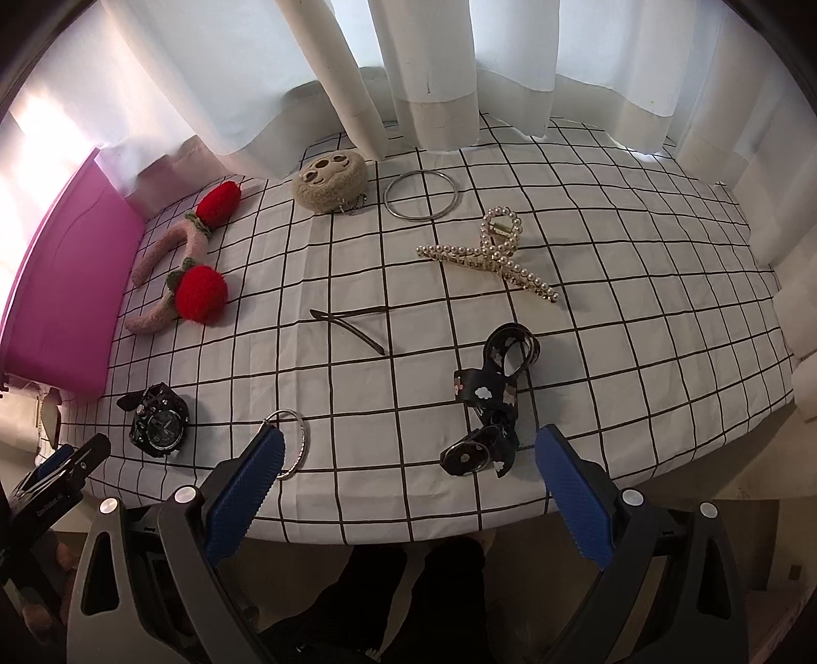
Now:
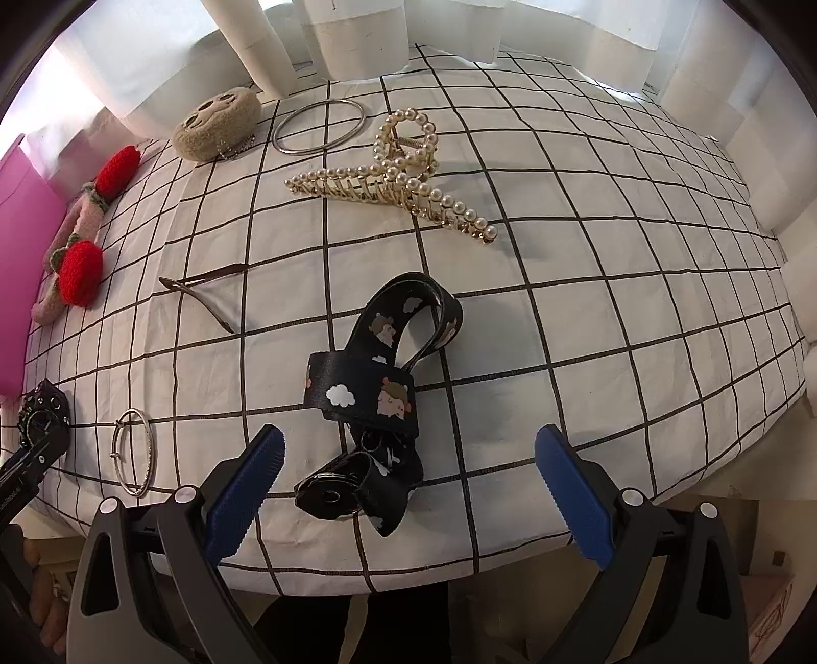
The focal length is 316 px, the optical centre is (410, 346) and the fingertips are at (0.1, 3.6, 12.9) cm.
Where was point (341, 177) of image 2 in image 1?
[462, 254]
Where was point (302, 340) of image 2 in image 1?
[436, 362]
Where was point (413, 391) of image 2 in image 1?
[517, 392]
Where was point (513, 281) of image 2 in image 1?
[567, 326]
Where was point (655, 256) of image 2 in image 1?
[660, 303]
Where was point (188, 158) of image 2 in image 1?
[307, 207]
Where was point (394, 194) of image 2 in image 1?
[494, 266]
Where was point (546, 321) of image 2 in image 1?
[586, 351]
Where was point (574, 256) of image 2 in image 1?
[604, 307]
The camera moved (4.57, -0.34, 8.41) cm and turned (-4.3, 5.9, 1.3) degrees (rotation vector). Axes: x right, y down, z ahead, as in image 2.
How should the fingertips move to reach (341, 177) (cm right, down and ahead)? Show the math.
In image 1: (462, 254)
Lens distortion: too large to triangulate
Depth ≈ 13.5 cm
Right of the camera ≈ -3.3 cm
Down from the camera ≈ -8.2 cm
Offset = (right, down, depth) − fingertips = (-3.3, -8.2, 13.5) − (0.1, 3.6, 12.9) = (-3.4, -11.8, 0.6) cm
Between the fingers? no
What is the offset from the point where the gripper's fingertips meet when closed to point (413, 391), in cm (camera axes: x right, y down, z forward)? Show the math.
In image 1: (517, 392)
Lens distortion: too large to triangulate
Depth ≈ 11.4 cm
Right of the camera = (x − centre x) × depth / focal length = (413 − 410) × 11.4 / 316 = 0.1 cm
Down from the camera = (y − centre y) × depth / focal length = (391 − 346) × 11.4 / 316 = 1.6 cm
Offset = (right, down, depth) − fingertips = (0.1, 1.6, 11.4) − (0.1, 3.6, 12.9) = (0.0, -2.0, -1.5) cm
Between the fingers? no
